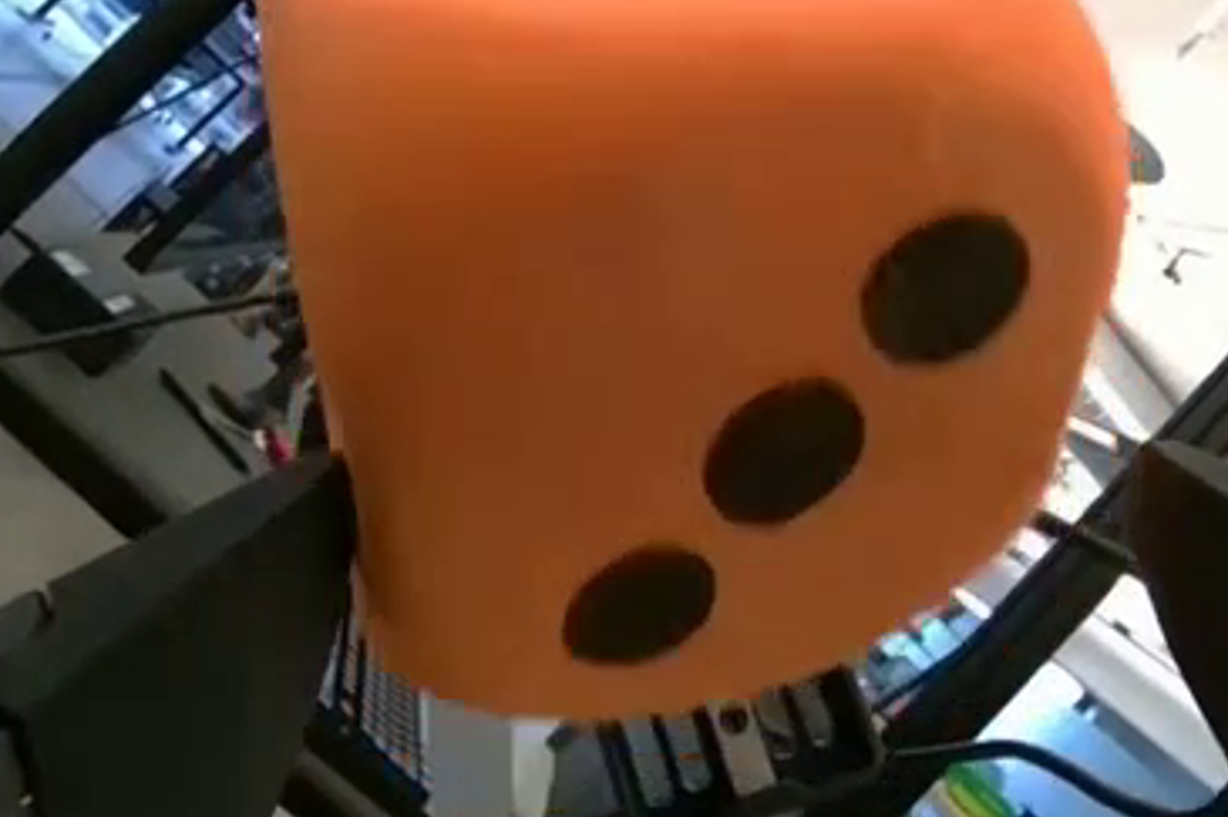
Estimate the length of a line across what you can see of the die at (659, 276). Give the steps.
Real size ~ 7.3 cm
Opposite edges: (308, 320), (1126, 218)
Size in pixels = sqrt((1126 - 308)**2 + (320 - 218)**2) = 824 px
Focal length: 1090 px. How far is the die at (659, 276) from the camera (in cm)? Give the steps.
Depth = focal length * real size / size in pixels = 1090 * 7.3 / 824 = 9.7 cm
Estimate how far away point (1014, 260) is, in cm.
9.4
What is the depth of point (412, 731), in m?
1.014
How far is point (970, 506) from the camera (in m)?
0.109
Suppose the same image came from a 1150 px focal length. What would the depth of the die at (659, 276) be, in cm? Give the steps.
Depth = focal length * real size / size in pixels = 1150 * 7.3 / 824 = 10.2 cm
